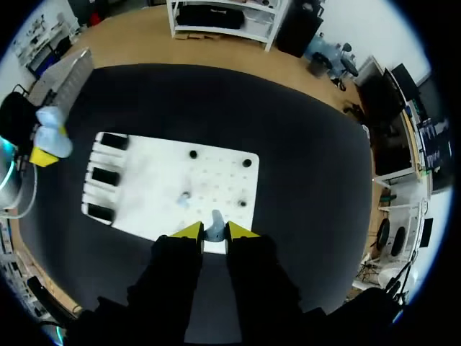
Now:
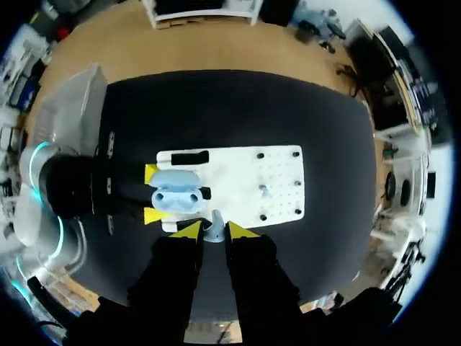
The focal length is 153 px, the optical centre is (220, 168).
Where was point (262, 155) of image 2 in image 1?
[195, 154]
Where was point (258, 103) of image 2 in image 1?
[215, 98]
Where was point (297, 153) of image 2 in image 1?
[249, 163]
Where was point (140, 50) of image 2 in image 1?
[154, 52]
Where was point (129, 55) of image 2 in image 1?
[143, 55]
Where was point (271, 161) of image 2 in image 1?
[208, 164]
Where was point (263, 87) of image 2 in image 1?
[228, 83]
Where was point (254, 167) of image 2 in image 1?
[183, 167]
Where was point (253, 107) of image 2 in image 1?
[207, 101]
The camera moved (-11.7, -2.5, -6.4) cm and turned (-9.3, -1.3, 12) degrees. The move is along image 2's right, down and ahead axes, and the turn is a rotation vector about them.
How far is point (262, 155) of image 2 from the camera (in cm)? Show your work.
In image 1: (195, 154)
Lens distortion: small
Without the rotation = (195, 154) rotated by (9.3, 1.3, -12) degrees = (193, 134)
Disparity in x = 193 - 262 = -69 px
Pixels from centre = 193 - 220 = -27 px
Depth = (focal length * move right - pixels from centre * move ahead) / disparity = (153 * (-11.7) - (-27) * (-6.4)) / (-69) = (-1790.1 - 172.8) / (-69) = -1962.9 / (-69) = 28.4 cm
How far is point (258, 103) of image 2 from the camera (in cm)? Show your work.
In image 1: (215, 98)
Lens distortion: too large to triangulate
Depth ~ 30.0 cm
